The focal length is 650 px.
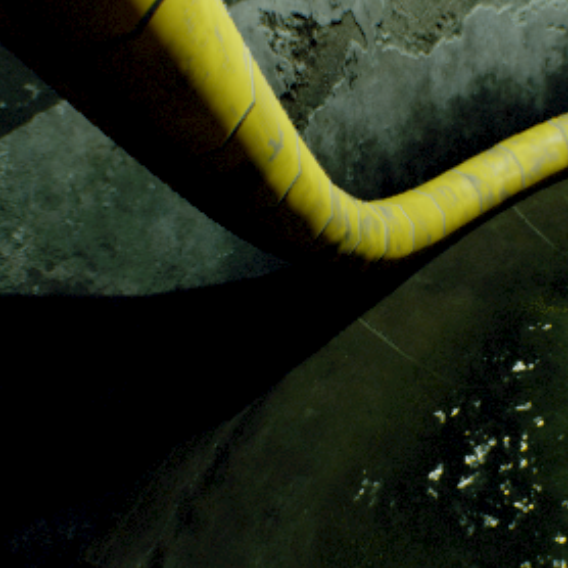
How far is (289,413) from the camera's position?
358 centimetres

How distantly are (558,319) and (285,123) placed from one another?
105 inches

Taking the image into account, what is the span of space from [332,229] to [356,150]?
5.46 ft

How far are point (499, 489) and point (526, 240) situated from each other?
209 cm

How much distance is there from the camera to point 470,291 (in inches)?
169

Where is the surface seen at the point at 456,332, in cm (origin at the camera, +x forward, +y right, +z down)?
(406, 112, 31)

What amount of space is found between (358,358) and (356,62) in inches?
72.2

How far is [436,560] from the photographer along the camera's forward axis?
114 inches

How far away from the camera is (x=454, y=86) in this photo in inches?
179

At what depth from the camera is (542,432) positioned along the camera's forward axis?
3.46 m

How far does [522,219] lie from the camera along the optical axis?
469 centimetres

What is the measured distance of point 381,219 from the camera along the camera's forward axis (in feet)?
11.4

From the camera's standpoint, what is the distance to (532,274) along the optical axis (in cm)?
434

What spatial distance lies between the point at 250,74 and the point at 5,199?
3.75ft

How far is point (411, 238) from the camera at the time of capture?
3.87 metres

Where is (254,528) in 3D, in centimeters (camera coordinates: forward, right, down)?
(312, -11, 114)

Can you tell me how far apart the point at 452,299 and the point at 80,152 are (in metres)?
2.53

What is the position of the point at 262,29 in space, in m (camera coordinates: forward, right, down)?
(3.49, -0.09, -1.35)
